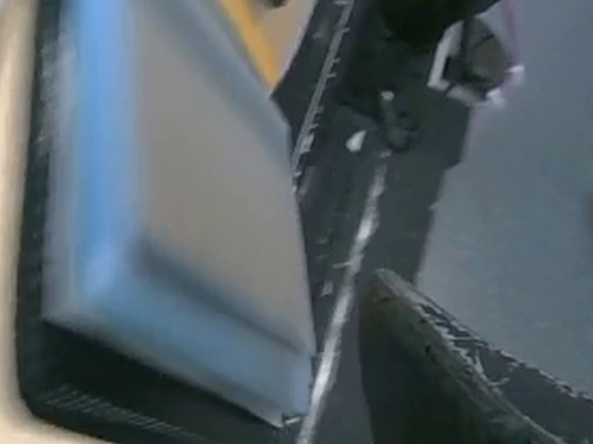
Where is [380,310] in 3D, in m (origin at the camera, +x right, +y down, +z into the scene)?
(0.013, 0.014, 0.136)

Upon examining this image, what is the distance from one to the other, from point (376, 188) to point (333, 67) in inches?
4.24

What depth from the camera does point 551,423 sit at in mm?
87

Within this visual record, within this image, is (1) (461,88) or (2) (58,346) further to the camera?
(1) (461,88)

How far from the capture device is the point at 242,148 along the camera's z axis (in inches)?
5.71

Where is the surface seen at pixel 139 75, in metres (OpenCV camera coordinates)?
(-0.020, -0.019, 0.105)

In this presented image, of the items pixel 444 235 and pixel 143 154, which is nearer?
pixel 143 154

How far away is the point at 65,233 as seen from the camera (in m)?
0.094

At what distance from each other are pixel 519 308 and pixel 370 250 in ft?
0.404

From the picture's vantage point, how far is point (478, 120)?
2.278ft

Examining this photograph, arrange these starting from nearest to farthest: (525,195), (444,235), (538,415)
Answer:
(538,415) → (444,235) → (525,195)

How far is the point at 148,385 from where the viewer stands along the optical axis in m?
0.106

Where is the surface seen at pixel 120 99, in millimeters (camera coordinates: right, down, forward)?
(-22, -15, 100)

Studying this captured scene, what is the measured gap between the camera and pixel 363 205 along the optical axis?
0.627 m

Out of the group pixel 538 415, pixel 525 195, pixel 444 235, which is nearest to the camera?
pixel 538 415

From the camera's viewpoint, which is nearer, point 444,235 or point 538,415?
point 538,415

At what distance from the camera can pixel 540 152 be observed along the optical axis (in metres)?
0.706

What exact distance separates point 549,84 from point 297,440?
0.388m

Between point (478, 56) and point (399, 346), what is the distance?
0.620 meters

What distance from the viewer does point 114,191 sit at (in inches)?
3.72

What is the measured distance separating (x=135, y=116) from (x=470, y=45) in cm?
64.3

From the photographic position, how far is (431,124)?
2.215 ft

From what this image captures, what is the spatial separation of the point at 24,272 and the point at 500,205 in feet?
1.995
